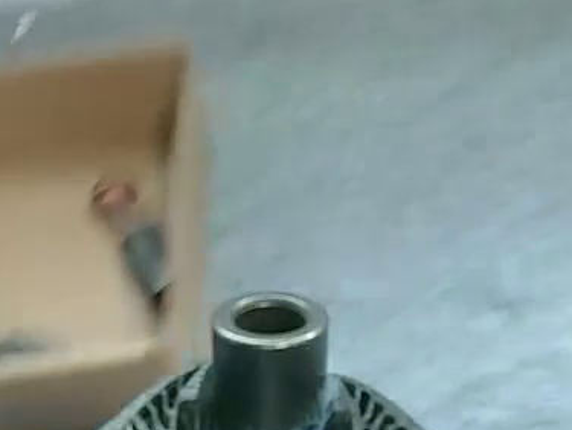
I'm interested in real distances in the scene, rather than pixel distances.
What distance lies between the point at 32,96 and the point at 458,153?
19.5 centimetres

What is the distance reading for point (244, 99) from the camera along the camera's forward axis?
35.8 centimetres

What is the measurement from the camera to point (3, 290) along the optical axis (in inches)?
11.86

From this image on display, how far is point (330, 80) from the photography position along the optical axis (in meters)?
0.357

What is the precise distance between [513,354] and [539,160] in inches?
3.85

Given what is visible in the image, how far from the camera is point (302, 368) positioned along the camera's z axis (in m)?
0.104

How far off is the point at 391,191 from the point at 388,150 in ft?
0.083

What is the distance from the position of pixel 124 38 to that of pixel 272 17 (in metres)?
0.086

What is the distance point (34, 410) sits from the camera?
0.234 m

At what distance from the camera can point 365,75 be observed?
0.355m

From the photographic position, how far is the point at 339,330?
0.265 m

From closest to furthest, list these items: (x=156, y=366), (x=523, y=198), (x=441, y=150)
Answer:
(x=156, y=366) < (x=523, y=198) < (x=441, y=150)

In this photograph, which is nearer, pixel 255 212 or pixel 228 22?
pixel 255 212

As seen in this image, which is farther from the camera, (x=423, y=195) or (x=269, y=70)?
(x=269, y=70)

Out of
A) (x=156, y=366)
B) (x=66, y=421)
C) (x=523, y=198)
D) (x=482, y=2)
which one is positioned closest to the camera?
(x=156, y=366)

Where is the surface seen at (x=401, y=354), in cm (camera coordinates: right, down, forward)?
(4.3, 5.2, 25.4)

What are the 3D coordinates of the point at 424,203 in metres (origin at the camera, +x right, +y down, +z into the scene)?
(0.060, -0.005, 0.297)

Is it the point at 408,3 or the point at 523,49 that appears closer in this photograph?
the point at 523,49

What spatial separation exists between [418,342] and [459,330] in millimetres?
16

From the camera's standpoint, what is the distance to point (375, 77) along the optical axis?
1.160 feet

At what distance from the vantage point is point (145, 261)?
0.281 m

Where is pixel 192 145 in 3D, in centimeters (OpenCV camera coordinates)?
(-3.9, -2.9, 29.2)

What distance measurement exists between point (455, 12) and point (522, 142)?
101mm
